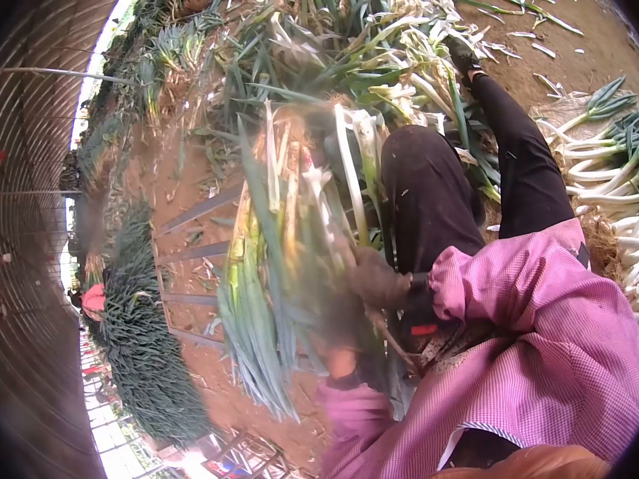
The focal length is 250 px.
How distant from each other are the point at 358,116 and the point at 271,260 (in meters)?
0.383

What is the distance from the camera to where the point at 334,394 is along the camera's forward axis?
358 mm

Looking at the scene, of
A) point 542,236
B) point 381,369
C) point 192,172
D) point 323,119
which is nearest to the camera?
point 542,236

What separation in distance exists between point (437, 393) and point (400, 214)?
0.262 meters

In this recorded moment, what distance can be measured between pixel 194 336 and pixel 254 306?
52.0 cm

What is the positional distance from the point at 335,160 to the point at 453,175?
0.849 ft

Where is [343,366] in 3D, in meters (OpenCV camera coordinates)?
(0.042, 0.224, 0.388)

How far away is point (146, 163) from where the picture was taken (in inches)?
71.41

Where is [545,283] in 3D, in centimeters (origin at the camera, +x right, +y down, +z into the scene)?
(26.1, 5.3, 18.9)

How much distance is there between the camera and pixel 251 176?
547 millimetres

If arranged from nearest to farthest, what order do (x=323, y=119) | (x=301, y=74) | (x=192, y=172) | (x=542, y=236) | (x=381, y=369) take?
(x=542, y=236) < (x=381, y=369) < (x=323, y=119) < (x=301, y=74) < (x=192, y=172)

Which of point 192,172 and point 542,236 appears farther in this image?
point 192,172

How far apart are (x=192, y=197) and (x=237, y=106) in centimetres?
68.8

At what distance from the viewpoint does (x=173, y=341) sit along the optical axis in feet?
5.095

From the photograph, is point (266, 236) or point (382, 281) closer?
point (382, 281)

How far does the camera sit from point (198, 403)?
1669 millimetres

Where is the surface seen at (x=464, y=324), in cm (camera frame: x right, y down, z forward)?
(20.2, 12.0, 28.3)

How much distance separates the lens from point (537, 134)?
0.315 meters

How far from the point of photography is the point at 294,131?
1.794 ft

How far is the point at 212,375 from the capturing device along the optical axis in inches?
57.48

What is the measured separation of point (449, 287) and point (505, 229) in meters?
0.235

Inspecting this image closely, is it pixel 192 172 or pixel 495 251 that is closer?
pixel 495 251

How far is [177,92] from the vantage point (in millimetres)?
1371
